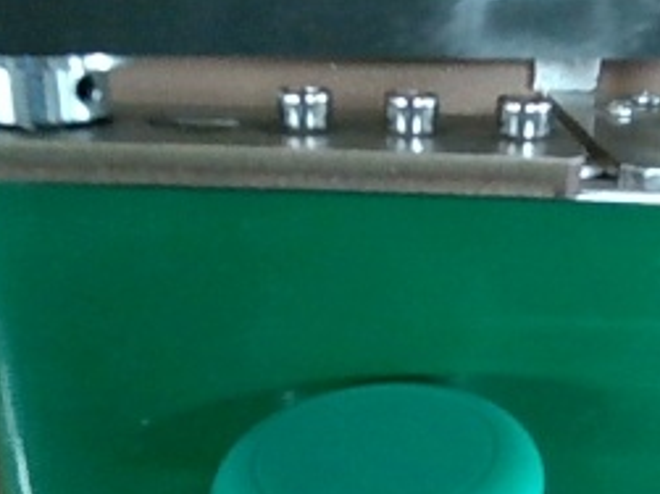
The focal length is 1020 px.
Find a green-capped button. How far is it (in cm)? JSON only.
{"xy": [379, 490], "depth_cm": 12.0}
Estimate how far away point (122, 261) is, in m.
0.129
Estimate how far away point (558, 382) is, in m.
0.141
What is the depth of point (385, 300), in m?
0.134
